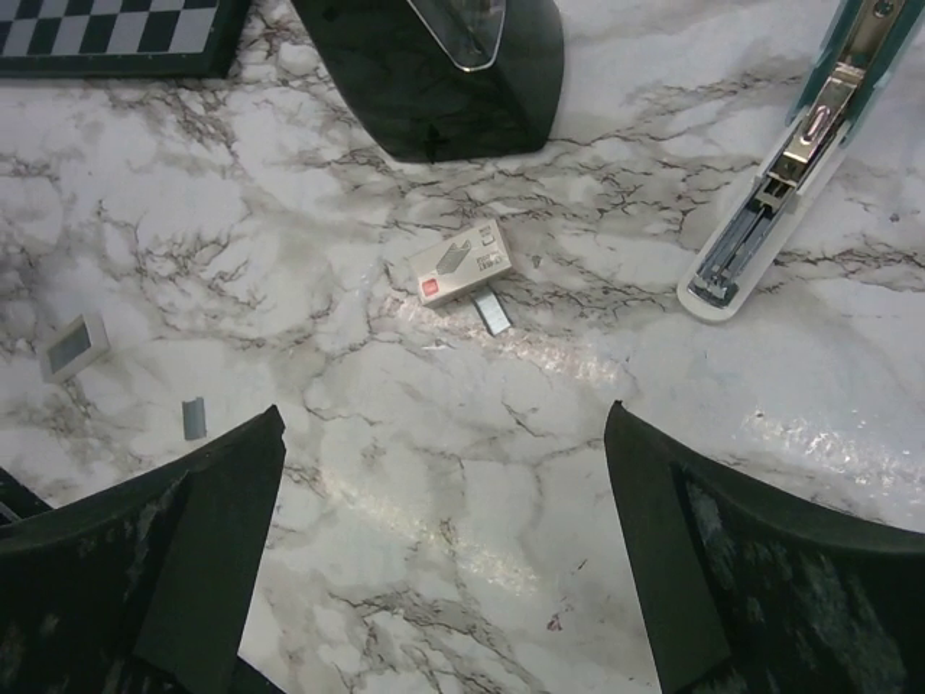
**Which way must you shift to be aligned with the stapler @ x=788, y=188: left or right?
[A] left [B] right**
B

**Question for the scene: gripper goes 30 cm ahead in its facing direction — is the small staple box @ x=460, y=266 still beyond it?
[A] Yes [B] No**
B

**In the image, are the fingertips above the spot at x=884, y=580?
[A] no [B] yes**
B

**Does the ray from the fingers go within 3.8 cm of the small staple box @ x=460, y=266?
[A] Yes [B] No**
B

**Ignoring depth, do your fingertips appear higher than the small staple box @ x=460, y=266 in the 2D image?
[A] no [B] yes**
A

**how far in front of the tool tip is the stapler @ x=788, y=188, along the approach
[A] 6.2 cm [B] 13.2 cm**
B

